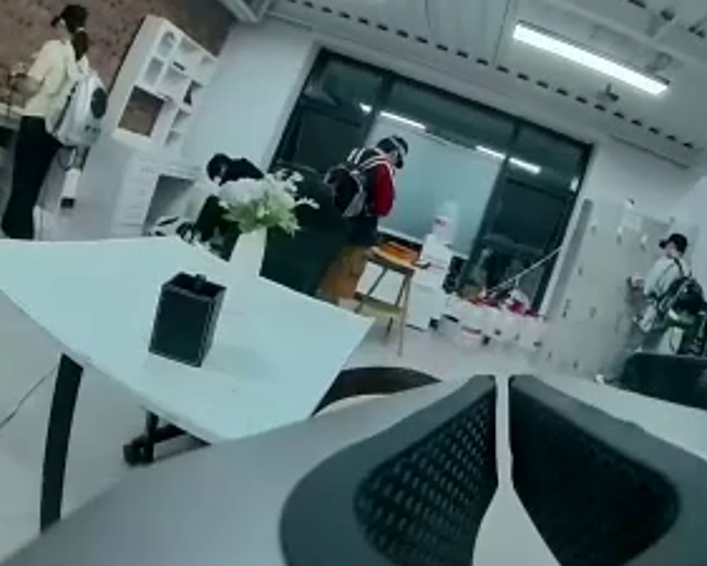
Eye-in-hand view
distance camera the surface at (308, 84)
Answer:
429.0 centimetres
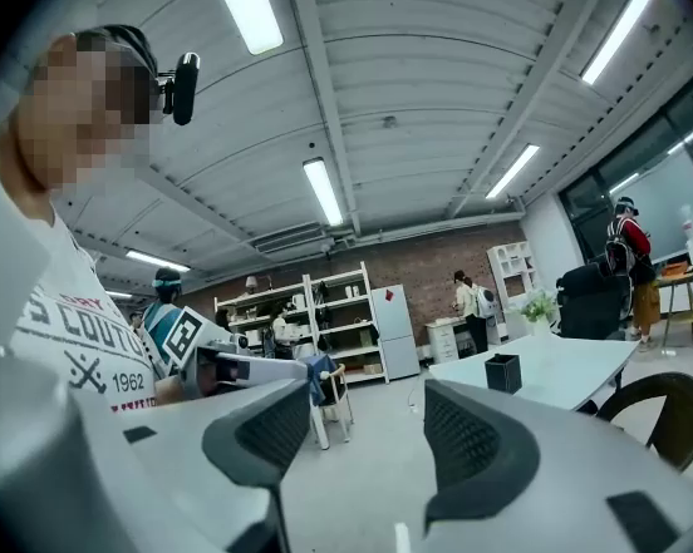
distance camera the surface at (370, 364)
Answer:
290.4 centimetres
